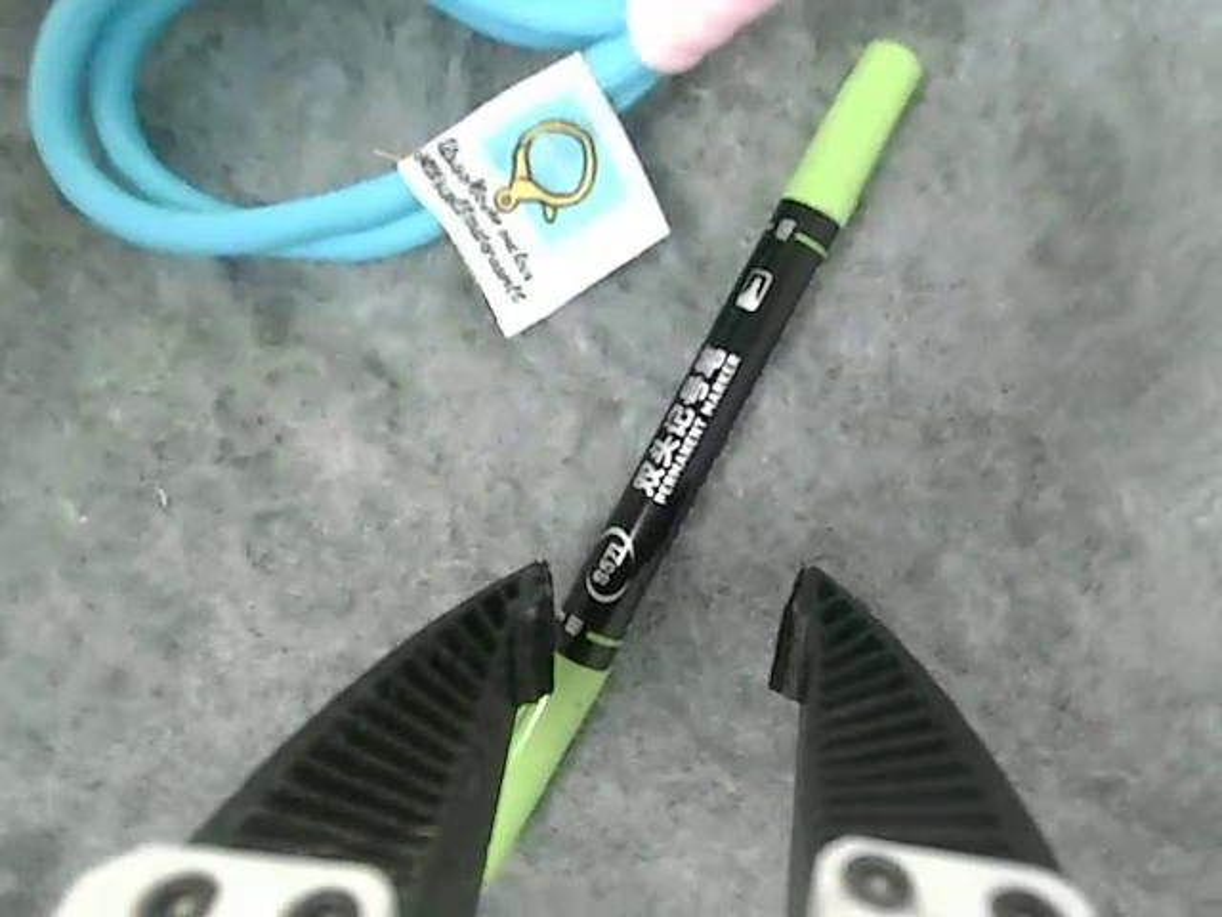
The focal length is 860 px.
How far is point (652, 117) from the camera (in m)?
0.13
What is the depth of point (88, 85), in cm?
11.9
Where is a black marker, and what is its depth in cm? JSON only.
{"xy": [707, 440], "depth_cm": 13.1}
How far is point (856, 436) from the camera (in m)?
0.14
